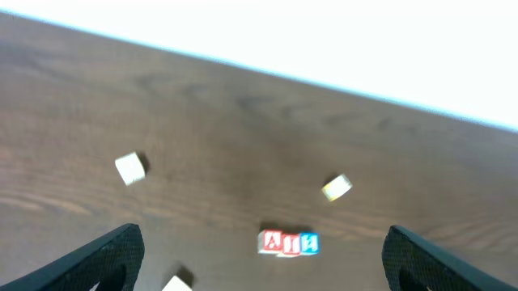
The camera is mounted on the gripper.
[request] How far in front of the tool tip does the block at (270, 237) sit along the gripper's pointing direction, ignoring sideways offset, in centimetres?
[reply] 21.9
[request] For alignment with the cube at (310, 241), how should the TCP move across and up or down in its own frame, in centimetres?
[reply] 7.6 right / 23.5 down
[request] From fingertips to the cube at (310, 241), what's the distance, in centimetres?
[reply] 33.4
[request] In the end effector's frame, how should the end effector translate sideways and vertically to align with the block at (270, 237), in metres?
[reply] 0.014 right / 0.220 down
